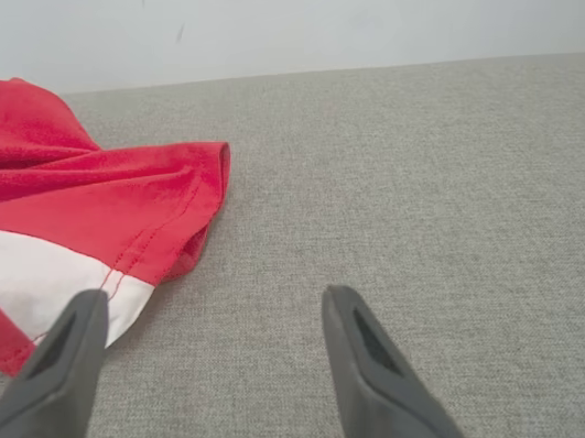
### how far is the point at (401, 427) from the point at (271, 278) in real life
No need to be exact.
They're about 14 centimetres apart.

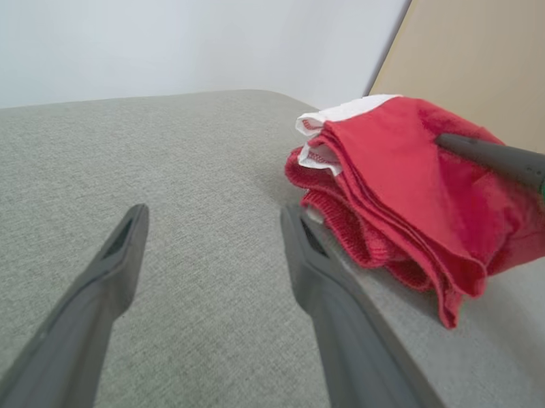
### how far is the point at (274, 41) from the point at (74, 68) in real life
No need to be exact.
They're about 46 centimetres apart.

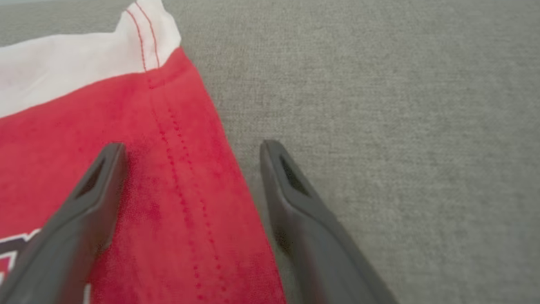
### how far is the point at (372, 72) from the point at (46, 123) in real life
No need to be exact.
They're about 12 centimetres apart.

